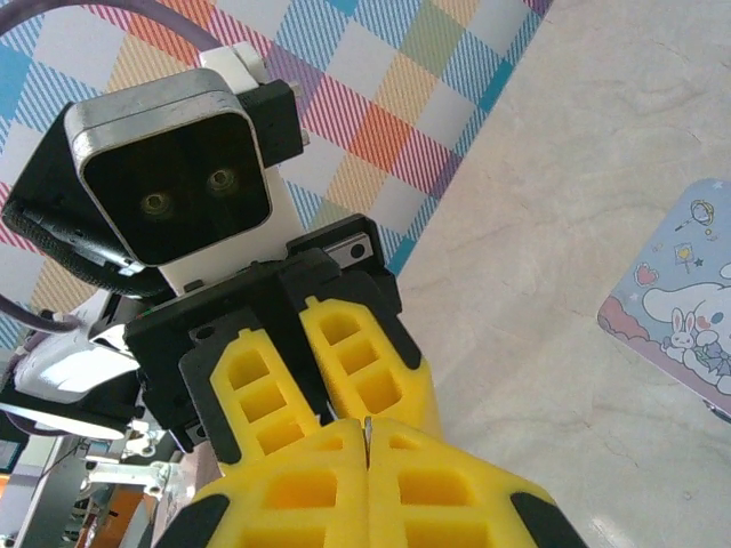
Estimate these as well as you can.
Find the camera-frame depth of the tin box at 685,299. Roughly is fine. 0.30 metres.
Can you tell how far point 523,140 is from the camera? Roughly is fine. 0.62 metres.
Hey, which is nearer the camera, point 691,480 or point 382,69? Point 691,480.
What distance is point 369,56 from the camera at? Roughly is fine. 0.70 metres.
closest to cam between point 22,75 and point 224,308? Point 224,308.
